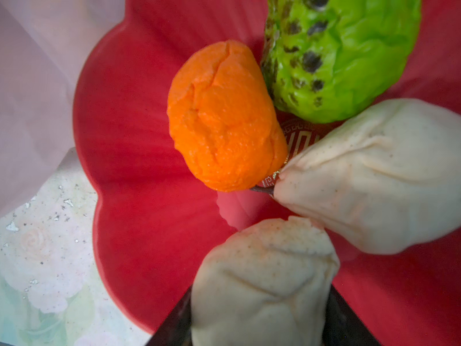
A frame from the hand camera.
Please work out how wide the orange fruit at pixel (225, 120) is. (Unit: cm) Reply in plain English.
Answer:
The estimated width of the orange fruit at pixel (225, 120) is 4.6 centimetres.
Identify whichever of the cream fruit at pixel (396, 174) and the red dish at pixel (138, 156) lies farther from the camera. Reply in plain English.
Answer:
Comparing the red dish at pixel (138, 156) and the cream fruit at pixel (396, 174), the more distant object is the red dish.
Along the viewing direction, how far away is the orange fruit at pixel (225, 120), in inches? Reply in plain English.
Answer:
The orange fruit at pixel (225, 120) lies at roughly 3.1 inches from the camera.
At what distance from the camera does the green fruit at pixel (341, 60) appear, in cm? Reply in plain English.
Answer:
Measured from the camera, the green fruit at pixel (341, 60) is 6.9 centimetres away.
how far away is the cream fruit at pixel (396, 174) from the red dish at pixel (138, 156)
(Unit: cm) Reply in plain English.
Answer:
The Euclidean distance from the red dish at pixel (138, 156) to the cream fruit at pixel (396, 174) measures 13.8 centimetres.
